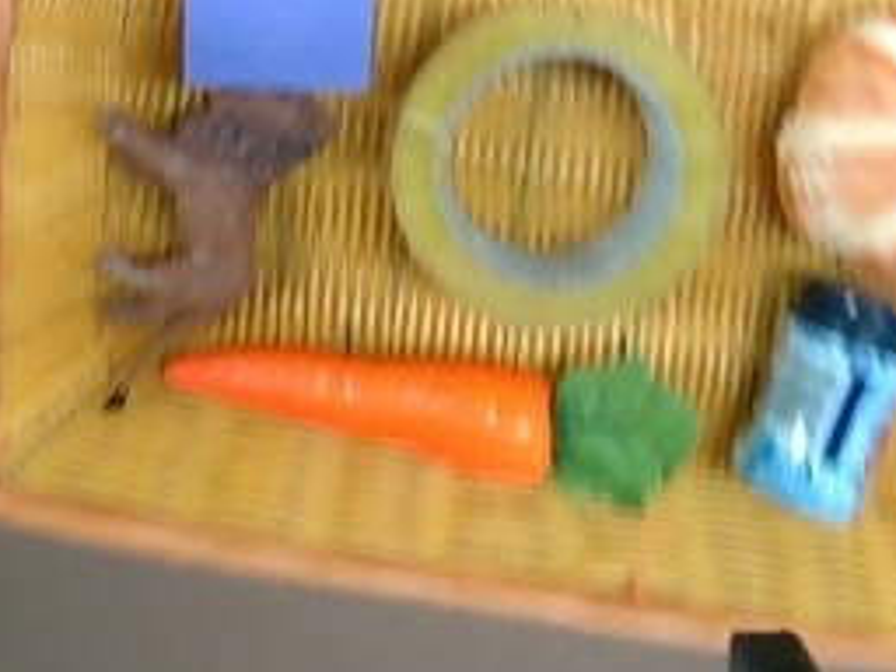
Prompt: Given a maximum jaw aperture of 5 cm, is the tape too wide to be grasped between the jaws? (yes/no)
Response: yes

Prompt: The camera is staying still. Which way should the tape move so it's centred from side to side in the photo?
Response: left

